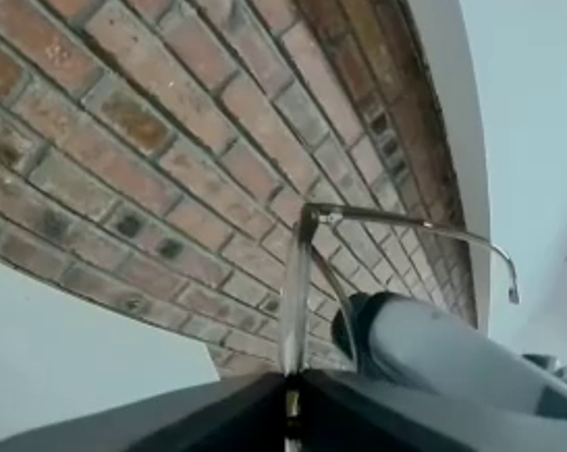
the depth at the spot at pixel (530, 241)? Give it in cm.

98.9 cm

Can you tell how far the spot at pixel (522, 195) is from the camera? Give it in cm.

72.7 cm

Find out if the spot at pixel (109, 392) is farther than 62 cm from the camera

nope

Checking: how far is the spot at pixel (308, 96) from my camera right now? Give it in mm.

460 mm

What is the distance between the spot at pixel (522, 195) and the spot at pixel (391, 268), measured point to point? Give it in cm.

42.6 cm

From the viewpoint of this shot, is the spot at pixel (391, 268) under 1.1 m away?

yep

